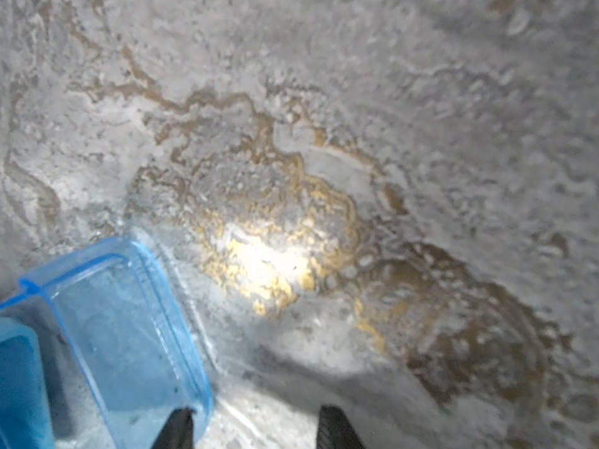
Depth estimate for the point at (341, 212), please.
8.7 cm
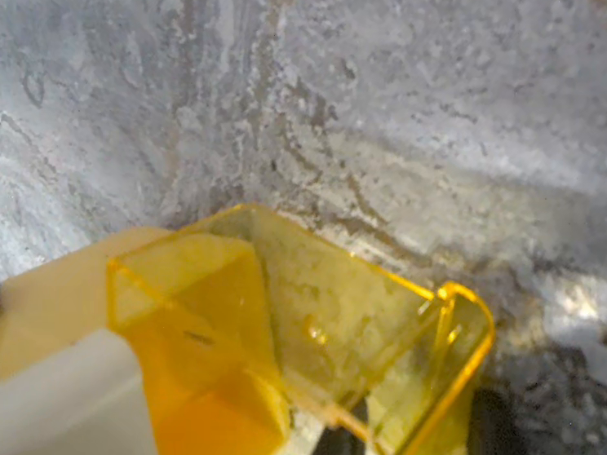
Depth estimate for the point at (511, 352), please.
9.2 cm
